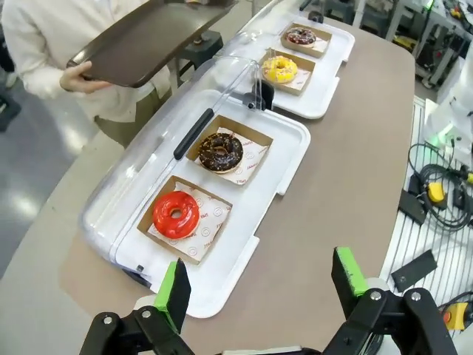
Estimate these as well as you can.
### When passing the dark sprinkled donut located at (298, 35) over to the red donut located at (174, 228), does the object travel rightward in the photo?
no

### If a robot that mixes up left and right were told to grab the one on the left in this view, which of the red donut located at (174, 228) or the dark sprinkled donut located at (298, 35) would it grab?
the dark sprinkled donut

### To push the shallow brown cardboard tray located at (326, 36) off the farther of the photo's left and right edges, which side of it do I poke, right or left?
right

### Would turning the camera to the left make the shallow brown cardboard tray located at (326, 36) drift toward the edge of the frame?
yes

